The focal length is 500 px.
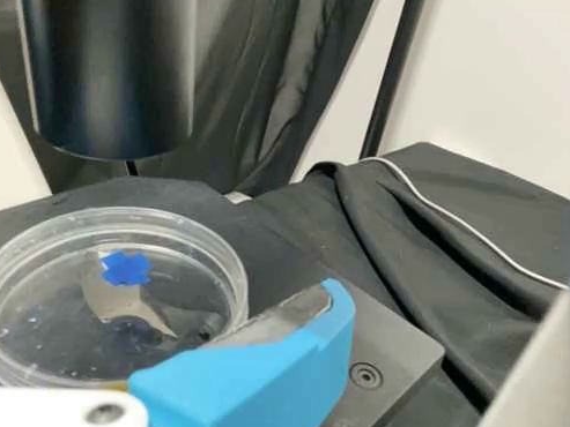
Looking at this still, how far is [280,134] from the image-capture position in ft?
4.501

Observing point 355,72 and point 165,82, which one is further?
point 355,72

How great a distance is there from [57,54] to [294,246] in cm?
14.9

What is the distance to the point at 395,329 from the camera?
215mm

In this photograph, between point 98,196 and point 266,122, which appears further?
point 266,122

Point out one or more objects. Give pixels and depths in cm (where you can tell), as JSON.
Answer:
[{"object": "black stage", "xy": [379, 352], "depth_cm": 20.2}, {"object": "petri dish", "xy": [116, 352]}]

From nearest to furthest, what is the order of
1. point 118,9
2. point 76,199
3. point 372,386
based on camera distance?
point 118,9, point 372,386, point 76,199

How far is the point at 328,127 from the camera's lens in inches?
51.05

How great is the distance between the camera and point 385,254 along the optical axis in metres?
0.658

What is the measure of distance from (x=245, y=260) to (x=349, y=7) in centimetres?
102.8

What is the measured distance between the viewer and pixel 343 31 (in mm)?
1168

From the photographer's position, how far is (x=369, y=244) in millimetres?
677

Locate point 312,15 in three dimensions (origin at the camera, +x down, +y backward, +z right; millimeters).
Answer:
(-449, -1166, 62)

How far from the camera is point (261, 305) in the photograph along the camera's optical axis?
21.3 cm

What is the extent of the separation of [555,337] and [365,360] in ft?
0.473

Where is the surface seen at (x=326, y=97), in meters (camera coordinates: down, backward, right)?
(-0.287, -1.260, 0.102)

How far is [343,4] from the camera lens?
1.146m

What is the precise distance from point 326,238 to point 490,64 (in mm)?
491
